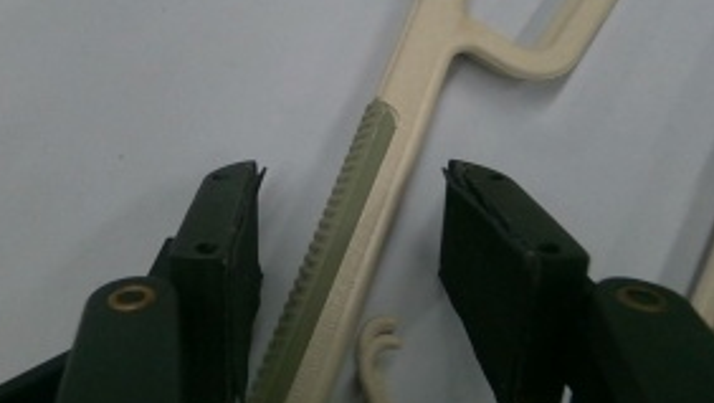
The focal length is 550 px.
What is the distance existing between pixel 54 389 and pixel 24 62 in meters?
0.086

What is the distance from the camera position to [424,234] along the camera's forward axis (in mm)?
116

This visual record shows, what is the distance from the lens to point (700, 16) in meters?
0.142

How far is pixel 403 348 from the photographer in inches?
4.26

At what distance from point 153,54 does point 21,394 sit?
0.273 ft

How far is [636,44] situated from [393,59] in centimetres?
6.0

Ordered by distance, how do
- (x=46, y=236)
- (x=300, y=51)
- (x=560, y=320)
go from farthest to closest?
1. (x=300, y=51)
2. (x=46, y=236)
3. (x=560, y=320)

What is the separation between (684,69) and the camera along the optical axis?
0.448ft

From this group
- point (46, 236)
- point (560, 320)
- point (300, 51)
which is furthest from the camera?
point (300, 51)

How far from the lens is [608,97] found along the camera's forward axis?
132mm

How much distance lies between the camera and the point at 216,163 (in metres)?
0.115

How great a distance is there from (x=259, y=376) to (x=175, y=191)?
0.041 m

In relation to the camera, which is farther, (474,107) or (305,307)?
(474,107)

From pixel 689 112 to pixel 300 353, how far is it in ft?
0.338

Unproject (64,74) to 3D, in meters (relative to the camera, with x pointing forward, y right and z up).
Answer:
(0.117, -0.067, 0.029)

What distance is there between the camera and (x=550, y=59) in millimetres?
130

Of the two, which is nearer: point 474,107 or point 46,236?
point 46,236

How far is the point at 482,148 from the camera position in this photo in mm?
124

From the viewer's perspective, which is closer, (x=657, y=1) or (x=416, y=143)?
(x=416, y=143)

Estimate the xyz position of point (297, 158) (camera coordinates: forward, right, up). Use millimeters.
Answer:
(117, -13, 9)

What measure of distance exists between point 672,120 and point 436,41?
0.183 ft

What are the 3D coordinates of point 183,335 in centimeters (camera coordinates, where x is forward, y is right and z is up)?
(6.9, -2.2, -1.7)

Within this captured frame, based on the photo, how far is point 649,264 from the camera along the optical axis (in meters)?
0.120
